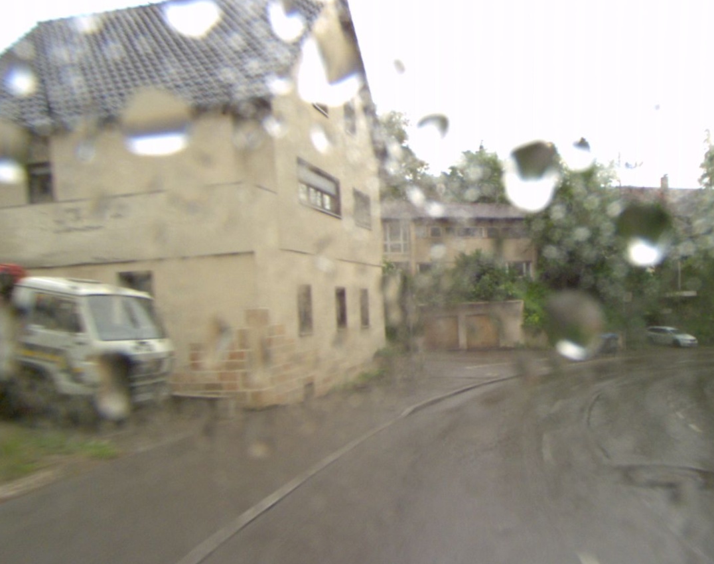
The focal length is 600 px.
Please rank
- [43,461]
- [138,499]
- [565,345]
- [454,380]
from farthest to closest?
[565,345]
[454,380]
[43,461]
[138,499]

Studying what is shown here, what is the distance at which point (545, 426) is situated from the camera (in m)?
10.9

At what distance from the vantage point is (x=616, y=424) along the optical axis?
434 inches

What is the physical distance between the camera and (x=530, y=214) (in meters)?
43.8

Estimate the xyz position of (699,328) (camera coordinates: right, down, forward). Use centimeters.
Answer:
(2811, 367, 4640)

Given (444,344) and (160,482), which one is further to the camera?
(444,344)

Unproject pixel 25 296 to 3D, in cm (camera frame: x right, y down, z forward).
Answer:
(-483, 28, 962)

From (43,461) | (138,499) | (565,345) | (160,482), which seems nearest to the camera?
(138,499)

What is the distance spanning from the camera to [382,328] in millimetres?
21407

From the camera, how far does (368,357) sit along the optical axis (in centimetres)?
1965

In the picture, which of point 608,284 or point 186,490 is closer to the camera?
point 186,490

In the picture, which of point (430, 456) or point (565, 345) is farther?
point (565, 345)

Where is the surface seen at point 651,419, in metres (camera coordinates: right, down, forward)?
(6.14, 2.82, 11.65)

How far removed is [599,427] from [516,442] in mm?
2280

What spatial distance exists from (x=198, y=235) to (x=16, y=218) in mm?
4493

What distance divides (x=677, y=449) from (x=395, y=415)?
5.85 m

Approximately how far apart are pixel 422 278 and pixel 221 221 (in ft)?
90.8

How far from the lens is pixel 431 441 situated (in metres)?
9.76

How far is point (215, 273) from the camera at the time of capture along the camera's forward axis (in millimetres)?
13030

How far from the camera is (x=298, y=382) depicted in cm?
1443

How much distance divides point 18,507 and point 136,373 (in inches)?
147

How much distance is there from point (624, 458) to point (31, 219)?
1312 centimetres

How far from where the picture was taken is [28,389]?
959 centimetres
